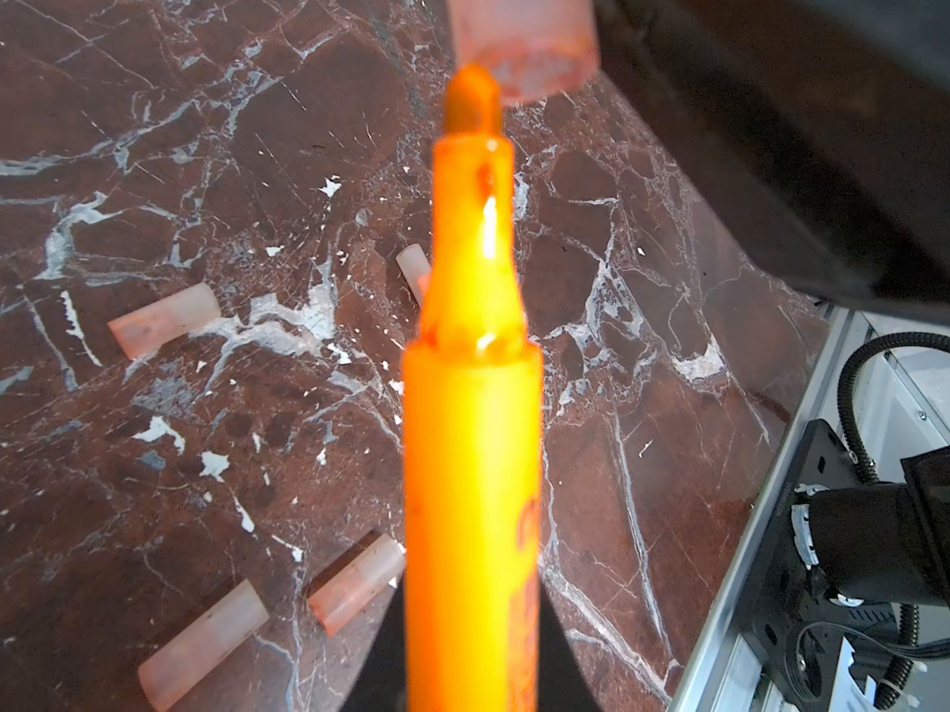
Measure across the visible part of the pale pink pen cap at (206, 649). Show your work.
Actual size ~ 1.5 cm
Endpoints: (186, 627), (218, 663)
Size in pixels = sqrt((218 - 186)**2 + (663 - 627)**2) = 48 px
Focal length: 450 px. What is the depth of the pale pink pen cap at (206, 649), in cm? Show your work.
Distance from the camera = focal length * actual size / size in pixels = 450 * 1.5 / 48 = 14.1 cm
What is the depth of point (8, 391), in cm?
15.5
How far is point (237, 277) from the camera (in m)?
0.206
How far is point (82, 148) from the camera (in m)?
0.196
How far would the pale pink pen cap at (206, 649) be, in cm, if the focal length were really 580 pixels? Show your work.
Distance from the camera = focal length * actual size / size in pixels = 580 * 1.5 / 48 = 18.1 cm
